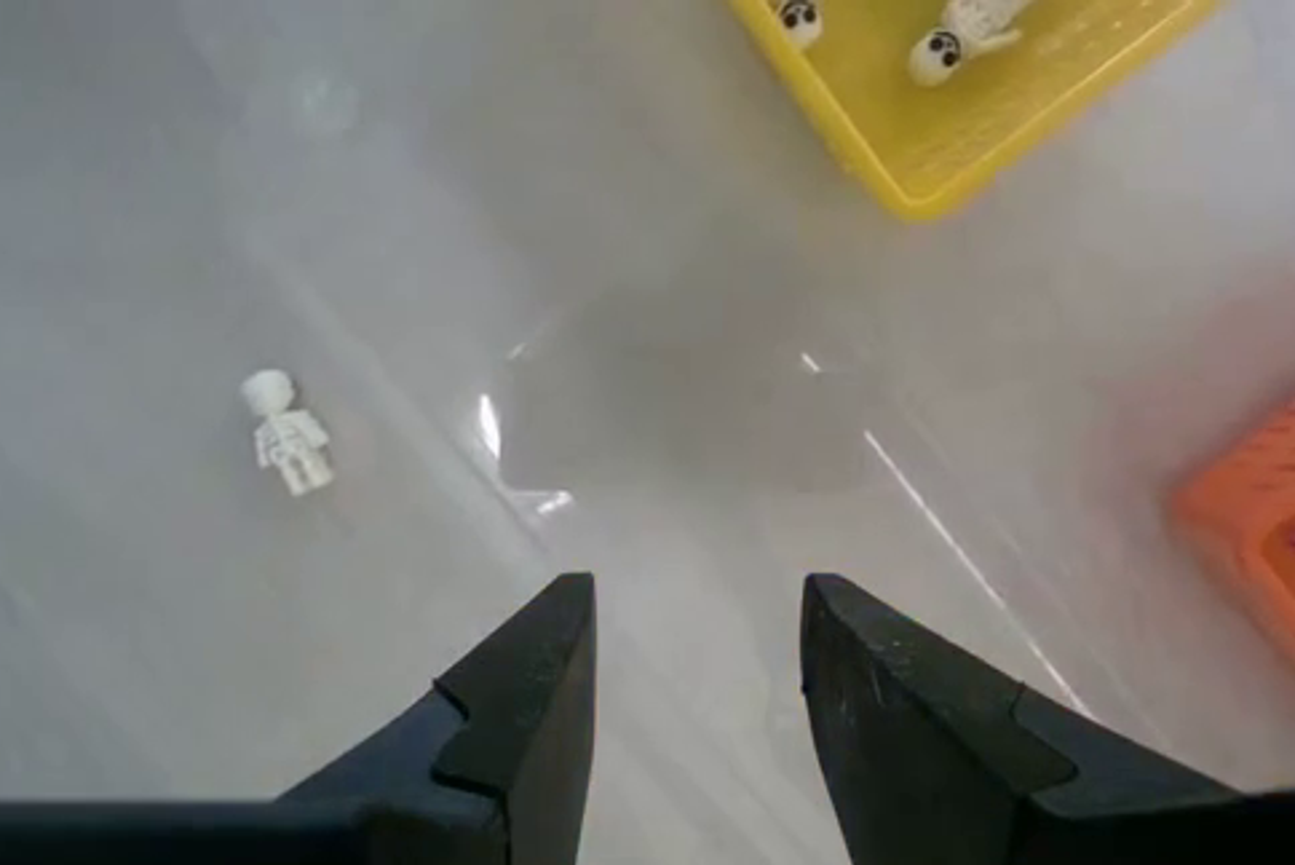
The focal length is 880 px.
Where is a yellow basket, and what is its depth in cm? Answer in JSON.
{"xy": [894, 129], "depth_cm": 21.9}
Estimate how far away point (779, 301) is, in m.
0.234
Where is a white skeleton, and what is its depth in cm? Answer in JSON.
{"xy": [295, 440], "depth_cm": 23.6}
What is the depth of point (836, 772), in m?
0.095
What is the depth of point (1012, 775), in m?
0.063
